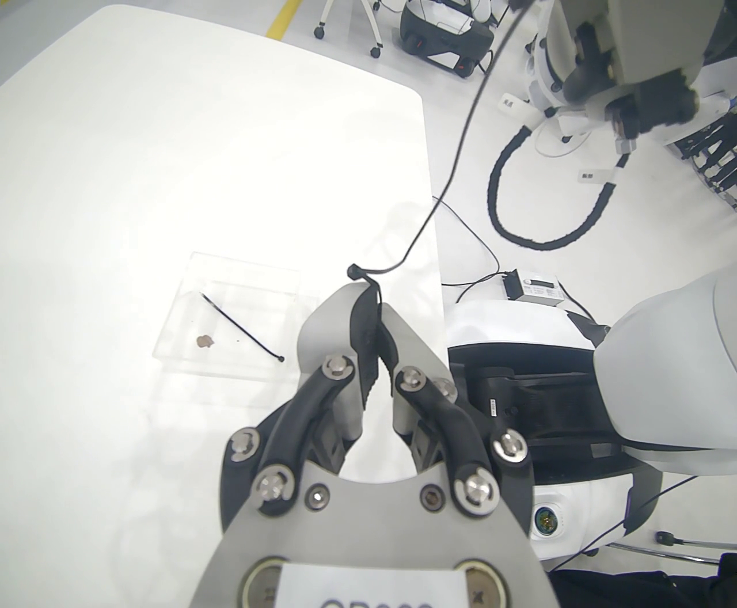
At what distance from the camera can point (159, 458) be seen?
0.647ft

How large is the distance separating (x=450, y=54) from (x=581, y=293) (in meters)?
1.980

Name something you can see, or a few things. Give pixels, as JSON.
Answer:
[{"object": "black zip tie", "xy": [459, 151]}, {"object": "clear tray", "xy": [242, 270]}]

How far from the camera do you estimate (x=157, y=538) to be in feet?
0.580

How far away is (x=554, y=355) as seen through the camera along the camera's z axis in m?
0.688

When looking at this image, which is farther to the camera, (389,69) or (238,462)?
(389,69)

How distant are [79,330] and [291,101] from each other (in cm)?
41.3

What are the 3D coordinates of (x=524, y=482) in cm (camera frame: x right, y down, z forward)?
(3.7, 4.4, 6.6)

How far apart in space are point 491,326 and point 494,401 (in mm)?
188

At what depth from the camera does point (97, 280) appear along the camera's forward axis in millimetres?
233

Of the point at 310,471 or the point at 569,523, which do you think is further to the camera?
the point at 569,523

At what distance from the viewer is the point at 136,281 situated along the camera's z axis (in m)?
0.243

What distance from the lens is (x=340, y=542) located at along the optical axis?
5.3 cm

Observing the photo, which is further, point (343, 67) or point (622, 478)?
point (622, 478)

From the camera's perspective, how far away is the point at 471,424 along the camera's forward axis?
0.076 meters

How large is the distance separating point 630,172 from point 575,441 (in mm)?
2869

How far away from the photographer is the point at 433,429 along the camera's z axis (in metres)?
0.077

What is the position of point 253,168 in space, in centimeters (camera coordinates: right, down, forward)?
(-15.4, -17.2, 34.2)
